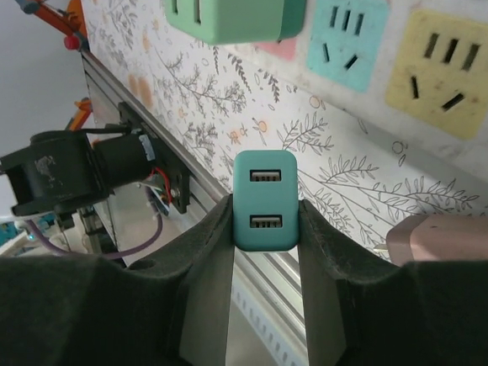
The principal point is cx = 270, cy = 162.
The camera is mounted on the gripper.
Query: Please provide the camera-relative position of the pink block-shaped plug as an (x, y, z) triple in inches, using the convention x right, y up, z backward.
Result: 2.8, -1.2, -4.9
